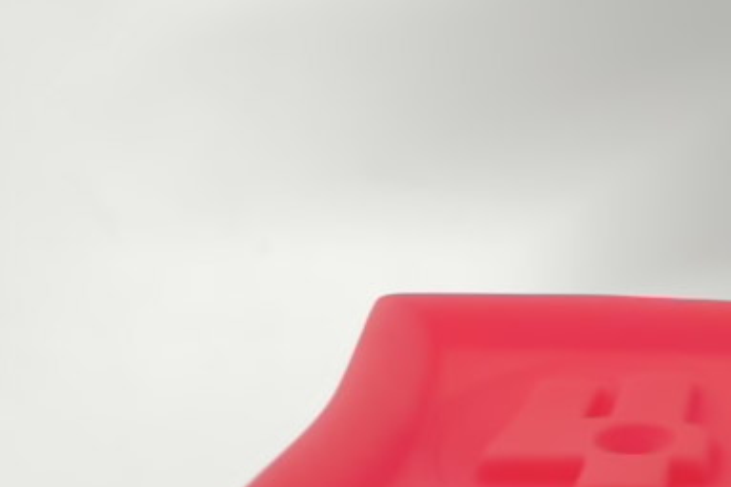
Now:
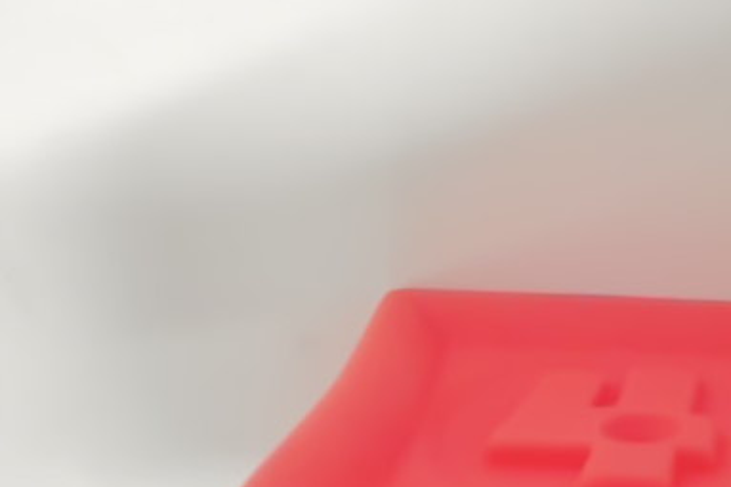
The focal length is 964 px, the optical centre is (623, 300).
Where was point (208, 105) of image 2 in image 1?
[210, 124]
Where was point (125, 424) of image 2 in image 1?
[175, 297]
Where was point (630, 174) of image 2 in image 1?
[428, 149]
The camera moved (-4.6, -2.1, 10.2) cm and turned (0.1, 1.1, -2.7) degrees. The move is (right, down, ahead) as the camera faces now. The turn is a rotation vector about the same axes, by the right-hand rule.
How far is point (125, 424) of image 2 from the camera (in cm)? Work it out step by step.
In image 1: (175, 297)
Lens distortion: small
Corrected for the turn = (175, 297) rotated by (-0.1, -1.1, 2.7) degrees = (153, 277)
Shift in y = 277 − 424 = -147 px
Pixels from centre = 277 − 300 = -23 px
Depth = (focal length × move down − pixels from centre × move ahead) ÷ shift = (964 × (-2.1) − (-23) × 10.2) ÷ (-147) = (-2024.4 − (-234.6)) ÷ (-147) = -1789.8 ÷ (-147) = 12.2 cm
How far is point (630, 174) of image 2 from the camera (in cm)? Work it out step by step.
In image 1: (428, 149)
Lens distortion: small
Corrected for the turn = (428, 149) rotated by (-0.1, -1.1, 2.7) degrees = (416, 141)
Shift in x = 416 − 630 = -214 px
Pixels from centre = 416 − 623 = -207 px
Depth = (focal length × move right − pixels from centre × move ahead) ÷ shift = (964 × (-4.6) − (-207) × 10.2) ÷ (-214) = (-4434.4 − (-2111.4)) ÷ (-214) = -2323 ÷ (-214) = 10.9 cm
